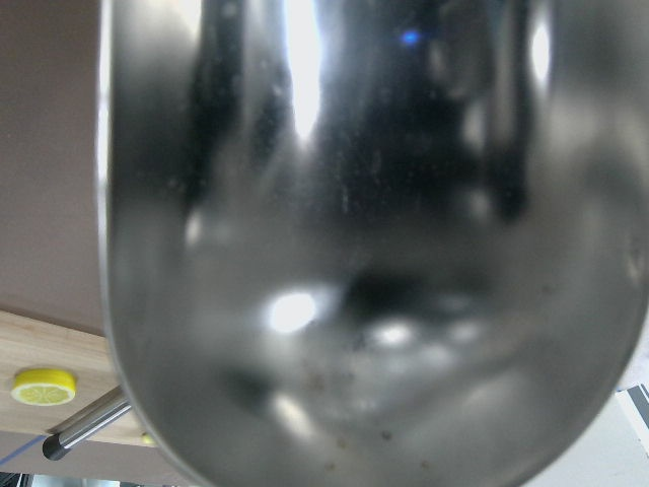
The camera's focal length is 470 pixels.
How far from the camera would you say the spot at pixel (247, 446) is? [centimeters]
It's 18 cm away.
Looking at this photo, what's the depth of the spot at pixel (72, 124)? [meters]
0.29 m, roughly.
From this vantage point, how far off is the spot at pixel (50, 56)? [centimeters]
Its depth is about 25 cm.
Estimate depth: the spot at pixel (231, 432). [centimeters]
Looks like 18 cm.
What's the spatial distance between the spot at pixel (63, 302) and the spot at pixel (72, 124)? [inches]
approx 8 in
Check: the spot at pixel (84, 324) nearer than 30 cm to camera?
Nope
